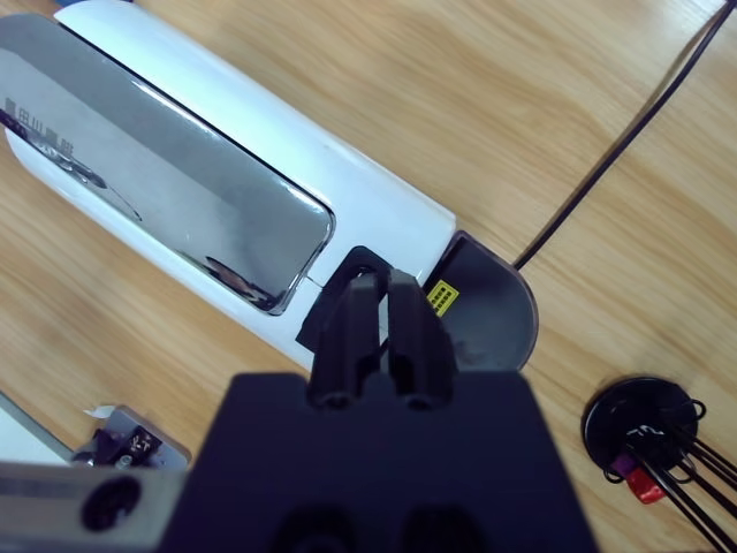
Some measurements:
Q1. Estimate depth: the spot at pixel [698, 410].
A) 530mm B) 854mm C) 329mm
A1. C)

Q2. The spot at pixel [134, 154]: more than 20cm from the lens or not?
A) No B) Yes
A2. A)

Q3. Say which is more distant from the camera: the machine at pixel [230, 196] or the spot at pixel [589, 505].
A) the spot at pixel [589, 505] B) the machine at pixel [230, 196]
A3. A)

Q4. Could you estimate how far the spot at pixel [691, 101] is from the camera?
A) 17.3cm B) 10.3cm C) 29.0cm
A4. C)

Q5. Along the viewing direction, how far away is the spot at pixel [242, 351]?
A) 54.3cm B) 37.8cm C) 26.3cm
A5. B)

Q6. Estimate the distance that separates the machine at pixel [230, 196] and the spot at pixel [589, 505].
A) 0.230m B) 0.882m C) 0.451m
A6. C)

